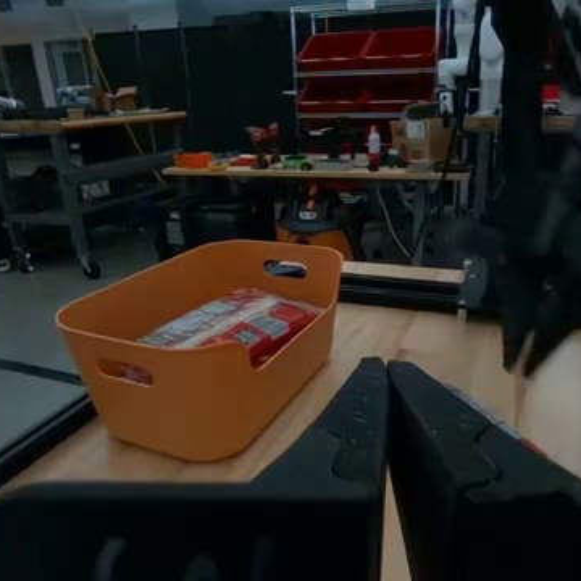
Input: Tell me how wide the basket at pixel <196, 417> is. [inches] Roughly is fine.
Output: About 11 inches
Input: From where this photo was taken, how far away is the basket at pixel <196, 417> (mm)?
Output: About 427 millimetres
